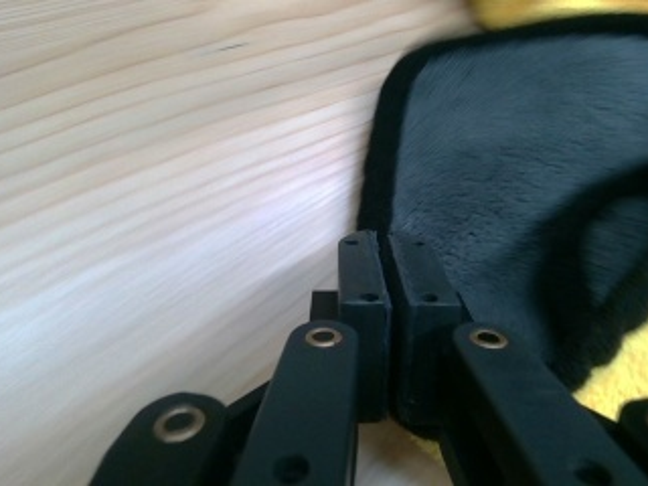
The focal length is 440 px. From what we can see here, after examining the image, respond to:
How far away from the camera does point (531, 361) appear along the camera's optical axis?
0.06 m

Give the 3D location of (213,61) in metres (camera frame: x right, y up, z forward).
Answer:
(-0.037, 0.061, 0.149)

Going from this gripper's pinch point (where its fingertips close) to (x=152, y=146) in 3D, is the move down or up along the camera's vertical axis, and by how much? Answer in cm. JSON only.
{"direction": "up", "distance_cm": 3.6}

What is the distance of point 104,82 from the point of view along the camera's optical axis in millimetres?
136

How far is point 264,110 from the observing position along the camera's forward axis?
145mm

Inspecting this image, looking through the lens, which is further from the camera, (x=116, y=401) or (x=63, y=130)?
(x=63, y=130)

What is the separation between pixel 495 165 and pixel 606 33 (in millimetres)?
91

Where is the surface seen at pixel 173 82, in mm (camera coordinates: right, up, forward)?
(-48, 51, 142)

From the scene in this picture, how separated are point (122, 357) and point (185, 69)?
0.306 ft

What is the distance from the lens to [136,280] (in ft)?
0.36

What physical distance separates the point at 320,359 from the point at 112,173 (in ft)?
0.29

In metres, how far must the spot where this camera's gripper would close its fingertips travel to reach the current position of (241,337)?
0.04

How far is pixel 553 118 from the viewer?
167mm

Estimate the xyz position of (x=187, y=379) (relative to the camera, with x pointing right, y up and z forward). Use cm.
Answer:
(-3.2, -3.2, 10.3)

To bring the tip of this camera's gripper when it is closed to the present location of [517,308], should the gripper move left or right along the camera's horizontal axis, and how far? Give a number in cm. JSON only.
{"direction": "right", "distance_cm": 3.8}

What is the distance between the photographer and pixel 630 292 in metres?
0.12

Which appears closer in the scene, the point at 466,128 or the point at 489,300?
the point at 489,300

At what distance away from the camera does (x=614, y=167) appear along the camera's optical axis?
16.1cm

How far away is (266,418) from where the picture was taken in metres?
0.05

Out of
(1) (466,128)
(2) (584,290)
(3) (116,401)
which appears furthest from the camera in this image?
(1) (466,128)

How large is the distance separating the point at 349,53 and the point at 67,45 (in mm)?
94

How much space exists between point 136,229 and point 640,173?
176mm

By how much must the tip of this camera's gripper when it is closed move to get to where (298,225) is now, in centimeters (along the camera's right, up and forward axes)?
(-2.1, 1.3, 1.5)

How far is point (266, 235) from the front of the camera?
0.12 m

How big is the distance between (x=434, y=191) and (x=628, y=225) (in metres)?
0.07

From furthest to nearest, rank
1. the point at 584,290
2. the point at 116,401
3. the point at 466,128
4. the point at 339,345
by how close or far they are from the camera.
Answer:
1. the point at 466,128
2. the point at 584,290
3. the point at 116,401
4. the point at 339,345

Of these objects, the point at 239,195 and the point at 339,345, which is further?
the point at 239,195
